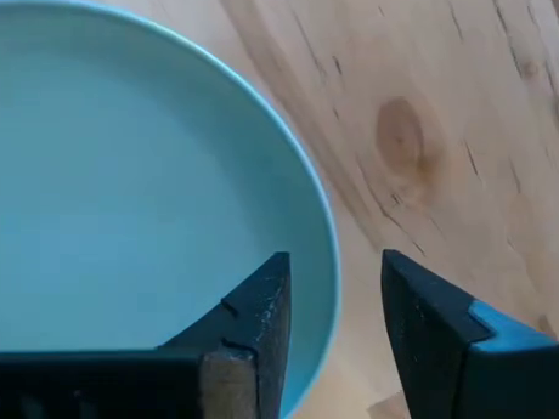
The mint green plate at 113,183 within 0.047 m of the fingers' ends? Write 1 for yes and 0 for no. 0
